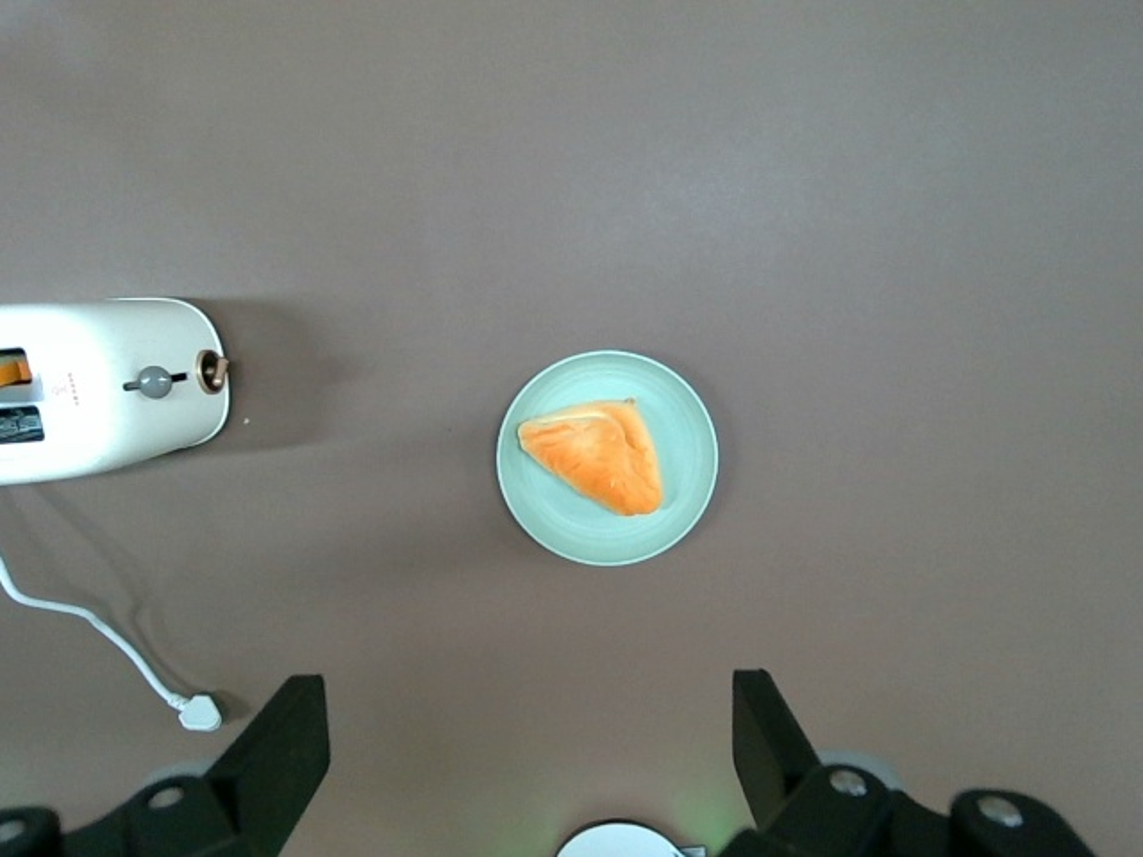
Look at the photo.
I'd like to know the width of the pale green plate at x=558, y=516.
200 mm

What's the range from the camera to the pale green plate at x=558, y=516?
649 mm

